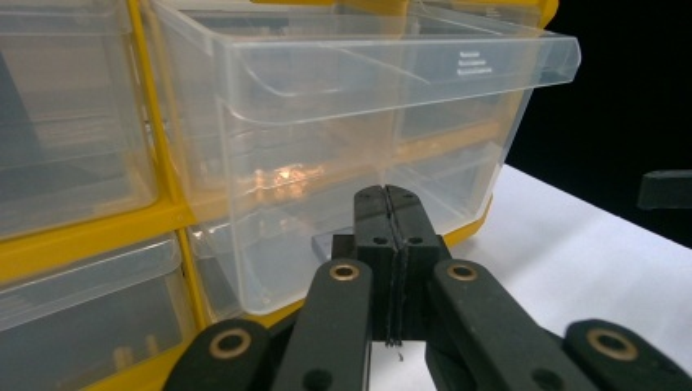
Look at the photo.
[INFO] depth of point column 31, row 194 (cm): 12.3
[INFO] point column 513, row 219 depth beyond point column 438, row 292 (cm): 30.7
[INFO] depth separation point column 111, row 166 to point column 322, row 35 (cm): 2.6
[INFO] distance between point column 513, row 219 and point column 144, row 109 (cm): 35.8
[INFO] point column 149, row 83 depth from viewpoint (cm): 12.6
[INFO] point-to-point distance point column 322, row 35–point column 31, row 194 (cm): 12.9
